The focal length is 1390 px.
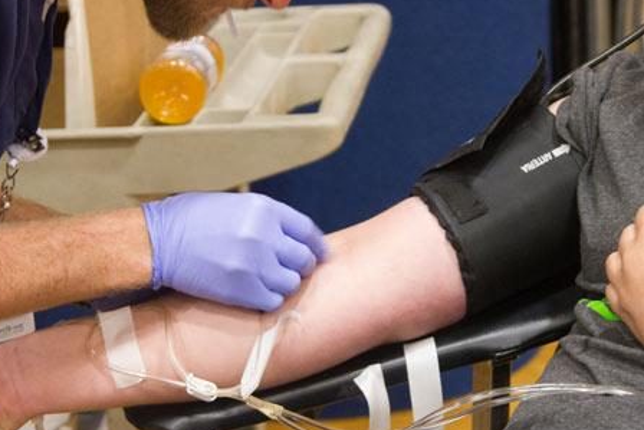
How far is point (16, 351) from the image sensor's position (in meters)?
1.39

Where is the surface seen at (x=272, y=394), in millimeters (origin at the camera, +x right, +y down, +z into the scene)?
(-47, 172, 1345)

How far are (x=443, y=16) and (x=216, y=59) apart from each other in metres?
0.83

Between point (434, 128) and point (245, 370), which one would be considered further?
point (434, 128)

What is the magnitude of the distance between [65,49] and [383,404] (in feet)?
2.38

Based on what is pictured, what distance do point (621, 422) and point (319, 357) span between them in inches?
11.9

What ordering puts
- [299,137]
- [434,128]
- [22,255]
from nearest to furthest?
[22,255]
[299,137]
[434,128]

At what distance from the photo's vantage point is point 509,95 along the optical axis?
2.64 meters

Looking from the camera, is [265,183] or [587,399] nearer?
[587,399]

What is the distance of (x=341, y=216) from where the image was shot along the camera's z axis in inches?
108

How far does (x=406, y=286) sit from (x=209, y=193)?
0.21 metres

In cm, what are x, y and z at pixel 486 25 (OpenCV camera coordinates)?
(31, -36, 261)

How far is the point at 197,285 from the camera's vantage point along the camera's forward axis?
4.27ft

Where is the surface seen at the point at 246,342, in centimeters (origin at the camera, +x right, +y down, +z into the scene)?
(-7, 12, 135)

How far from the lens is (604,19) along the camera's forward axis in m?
2.85

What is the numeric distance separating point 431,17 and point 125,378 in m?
1.42

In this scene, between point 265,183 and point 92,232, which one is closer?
point 92,232

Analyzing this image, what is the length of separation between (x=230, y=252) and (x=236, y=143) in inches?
14.5

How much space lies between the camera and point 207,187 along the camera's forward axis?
1.67m

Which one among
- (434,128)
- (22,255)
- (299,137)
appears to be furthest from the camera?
(434,128)

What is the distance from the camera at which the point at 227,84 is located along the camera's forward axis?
186 centimetres

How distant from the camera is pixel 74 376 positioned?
1.38 m

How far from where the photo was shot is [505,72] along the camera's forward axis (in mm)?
2638
